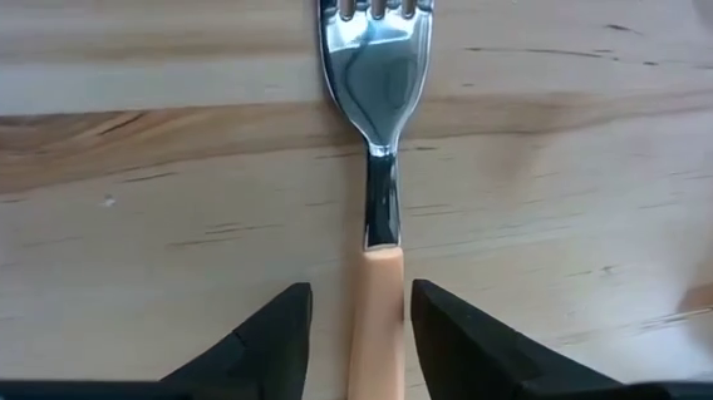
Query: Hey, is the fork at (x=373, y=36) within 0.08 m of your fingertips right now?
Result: Yes
